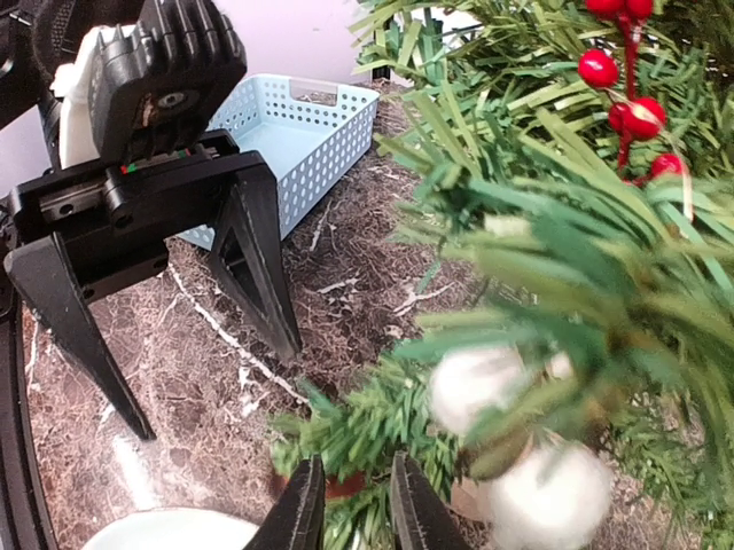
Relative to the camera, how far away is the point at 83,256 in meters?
0.140

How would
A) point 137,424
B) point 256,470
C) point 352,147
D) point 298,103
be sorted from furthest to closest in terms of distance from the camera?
1. point 298,103
2. point 352,147
3. point 256,470
4. point 137,424

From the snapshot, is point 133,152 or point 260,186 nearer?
point 133,152

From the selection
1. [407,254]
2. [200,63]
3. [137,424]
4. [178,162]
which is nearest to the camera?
[200,63]

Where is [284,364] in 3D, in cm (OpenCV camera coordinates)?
(-5.7, 7.2, 30.6)

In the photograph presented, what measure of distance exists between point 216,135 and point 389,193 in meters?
0.322

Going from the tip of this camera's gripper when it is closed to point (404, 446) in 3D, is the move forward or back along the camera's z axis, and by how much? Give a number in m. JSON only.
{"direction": "forward", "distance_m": 0.028}

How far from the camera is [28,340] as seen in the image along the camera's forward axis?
30.0 cm

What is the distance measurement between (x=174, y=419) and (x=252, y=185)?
0.209 m

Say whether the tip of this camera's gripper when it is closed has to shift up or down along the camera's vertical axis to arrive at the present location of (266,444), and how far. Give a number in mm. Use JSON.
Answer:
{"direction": "down", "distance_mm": 70}

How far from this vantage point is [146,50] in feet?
0.224

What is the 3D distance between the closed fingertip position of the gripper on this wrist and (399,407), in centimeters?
3.8

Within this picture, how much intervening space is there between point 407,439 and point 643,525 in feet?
0.861

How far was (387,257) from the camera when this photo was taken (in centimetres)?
39.1

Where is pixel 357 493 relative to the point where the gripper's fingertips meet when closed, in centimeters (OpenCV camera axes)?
(0.0, 2.1, 2.5)

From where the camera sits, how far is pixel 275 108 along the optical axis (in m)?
0.566

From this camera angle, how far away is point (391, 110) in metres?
0.630

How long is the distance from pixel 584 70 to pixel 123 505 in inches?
13.25

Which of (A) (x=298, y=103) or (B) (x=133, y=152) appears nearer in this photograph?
(B) (x=133, y=152)

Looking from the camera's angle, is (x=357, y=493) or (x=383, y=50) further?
(x=357, y=493)

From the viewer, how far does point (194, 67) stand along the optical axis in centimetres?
7.9

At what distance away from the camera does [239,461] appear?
0.250 m

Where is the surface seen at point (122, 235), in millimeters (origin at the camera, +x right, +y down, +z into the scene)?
(-102, -17, 150)

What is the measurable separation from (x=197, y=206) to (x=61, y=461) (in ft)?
0.836

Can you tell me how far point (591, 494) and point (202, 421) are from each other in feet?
0.865

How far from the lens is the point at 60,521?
0.196 metres

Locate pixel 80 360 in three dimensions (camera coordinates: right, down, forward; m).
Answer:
(-0.091, 0.028, 0.105)
